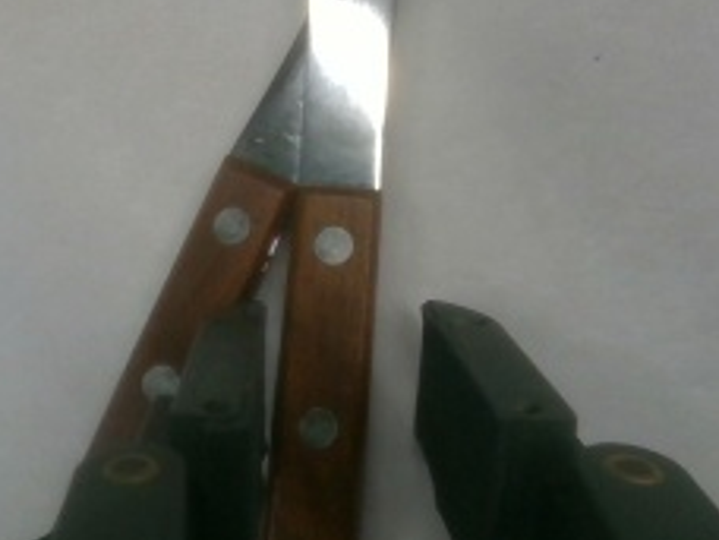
**Question:** Say whether pixel column 105, row 45 is located less than 20 cm from the camera that shot this.
A) No
B) Yes
**Answer:** B

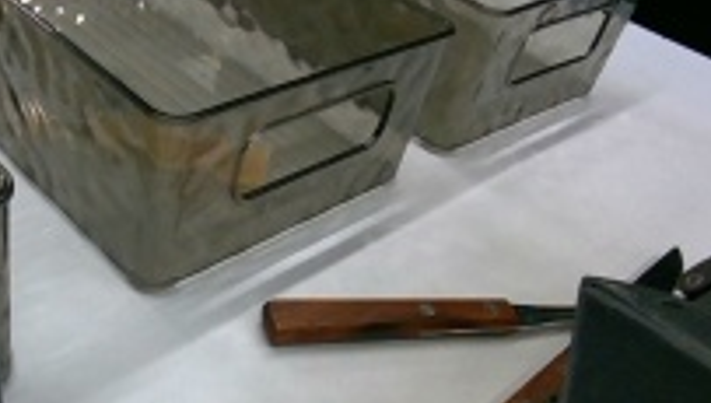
**Question:** Say whether pixel column 85, row 317 is located less than 14 cm from the camera that shot this.
A) Yes
B) No
**Answer:** B

